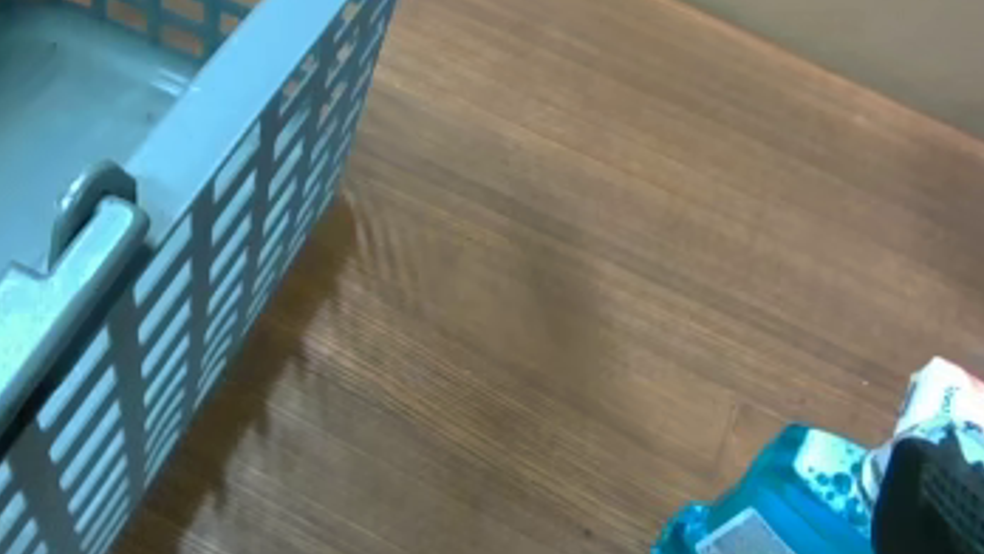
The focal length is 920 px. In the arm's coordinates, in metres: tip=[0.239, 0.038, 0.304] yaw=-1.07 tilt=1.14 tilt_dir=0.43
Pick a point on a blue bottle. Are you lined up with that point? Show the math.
Blue bottle: at (762, 552)
Going straight down, the gripper lands: below the picture
Error right in the picture ≈ 0.170 m
Error up in the picture ≈ 0.069 m
Picture right, in the arm's axes = (cos(yaw), sin(yaw)) = (cos(-1.07), sin(-1.07)) = (0.480, -0.877)
Picture up, in the arm's axes = (-sin(yaw), cos(yaw)) = (0.877, 0.480)
Move = error right × picture right + error up × picture up = 0.170 × (0.480, -0.877) + 0.069 × (0.877, 0.480) = (0.142, -0.116) m
Target = tip + move = (0.239, 0.038) + (0.142, -0.116) = (0.381, -0.078) m
Length of the move = √(0.142² + (-0.116)²) = 0.183 m
Lined up (within 0.02 m)? 0.183 ≥ 0.02, so no
